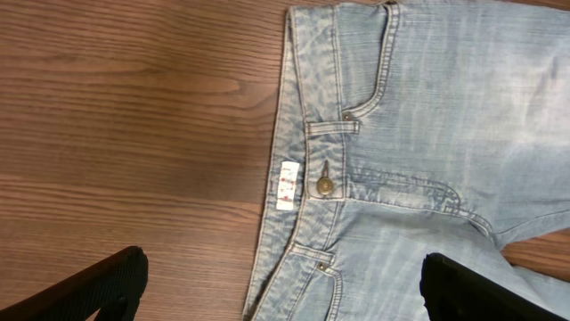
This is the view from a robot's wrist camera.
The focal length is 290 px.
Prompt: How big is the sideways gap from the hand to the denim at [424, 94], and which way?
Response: right 5.7 inches

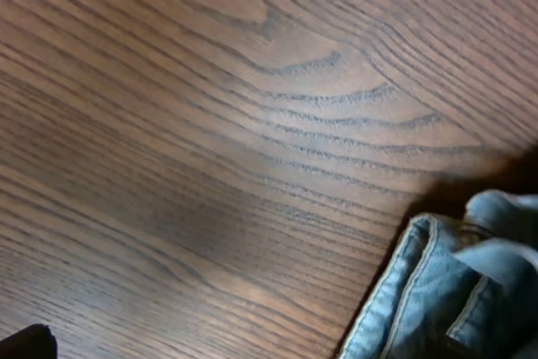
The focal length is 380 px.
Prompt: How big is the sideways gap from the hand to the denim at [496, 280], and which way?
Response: right 5.4 inches

